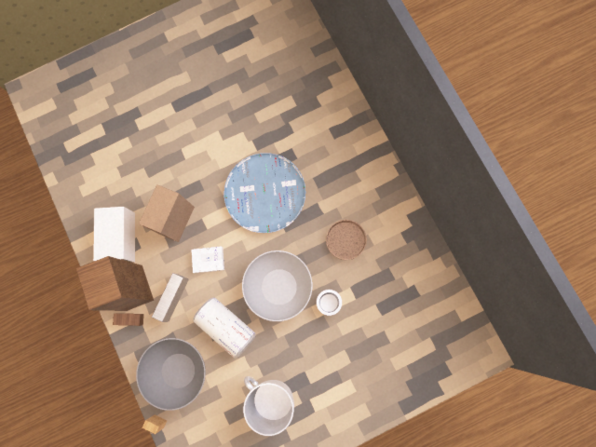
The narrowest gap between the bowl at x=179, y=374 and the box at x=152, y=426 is 30 millimetres.
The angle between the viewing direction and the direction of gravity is 10 degrees.
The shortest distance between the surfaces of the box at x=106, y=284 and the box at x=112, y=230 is 13 millimetres.
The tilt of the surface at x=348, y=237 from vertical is 90 degrees.
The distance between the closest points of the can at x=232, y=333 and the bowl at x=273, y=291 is 36 millimetres.
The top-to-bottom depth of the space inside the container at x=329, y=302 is 42 millimetres.
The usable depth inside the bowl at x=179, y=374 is 57 millimetres.
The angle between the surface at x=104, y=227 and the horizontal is 0 degrees.
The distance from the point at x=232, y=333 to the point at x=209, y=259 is 173 millimetres.
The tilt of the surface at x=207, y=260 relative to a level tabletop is 0 degrees.
